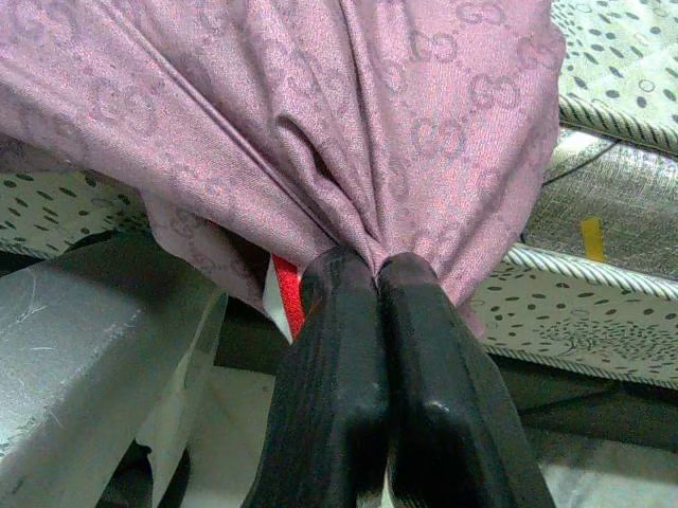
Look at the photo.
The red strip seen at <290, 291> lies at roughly 10.3 cm from the camera.
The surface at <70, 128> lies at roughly 10.5 cm from the camera.
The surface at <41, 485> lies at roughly 10.4 cm from the camera.
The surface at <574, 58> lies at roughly 21.0 cm from the camera.
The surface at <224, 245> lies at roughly 12.0 cm from the camera.
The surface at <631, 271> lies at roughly 25.0 cm from the camera.
